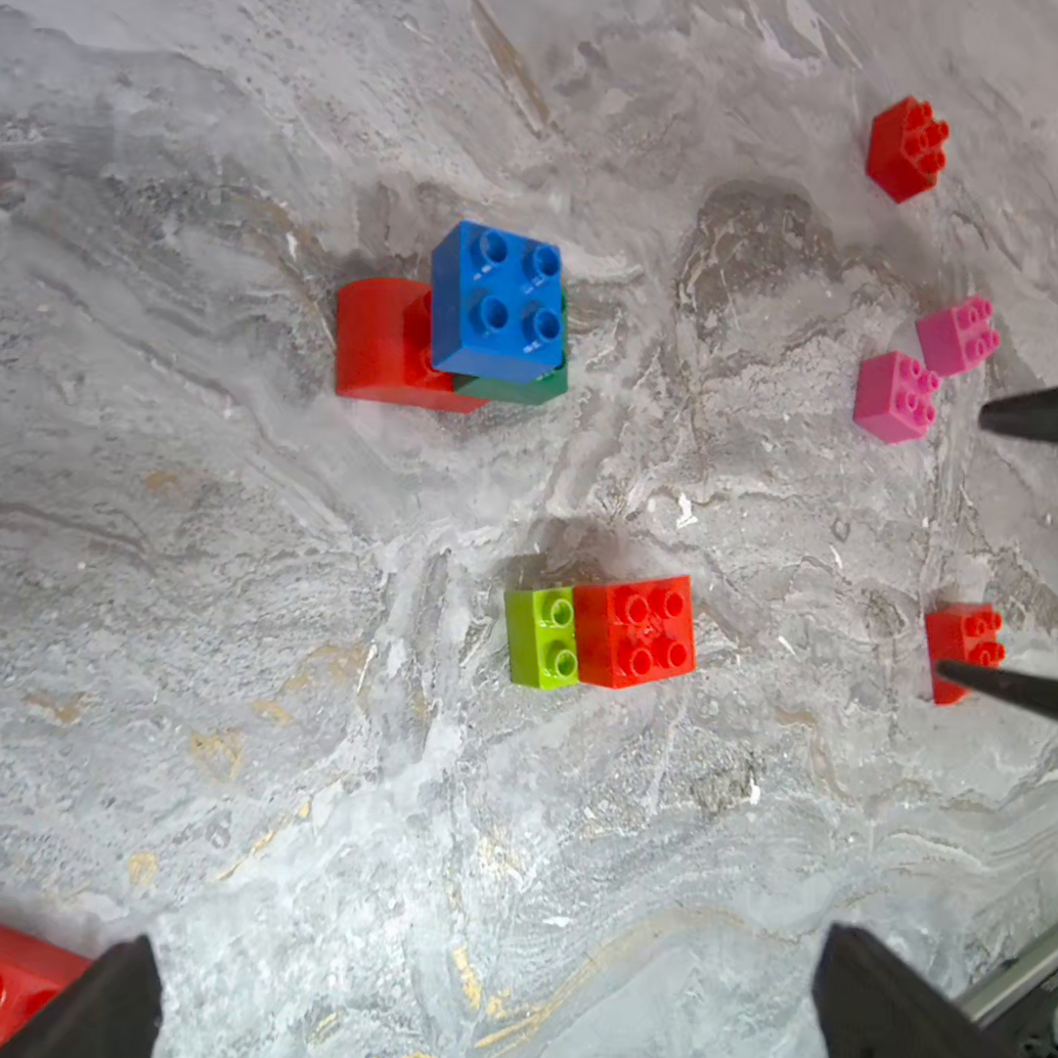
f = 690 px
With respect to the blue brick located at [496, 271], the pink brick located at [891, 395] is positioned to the right in the frame.
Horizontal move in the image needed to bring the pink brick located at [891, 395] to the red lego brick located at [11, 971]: left.
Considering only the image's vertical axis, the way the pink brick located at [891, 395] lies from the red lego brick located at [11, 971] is up.
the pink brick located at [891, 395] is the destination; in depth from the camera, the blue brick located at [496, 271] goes farther
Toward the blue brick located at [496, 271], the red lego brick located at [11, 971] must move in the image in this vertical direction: up.
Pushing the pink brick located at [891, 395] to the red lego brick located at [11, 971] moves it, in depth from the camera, closer
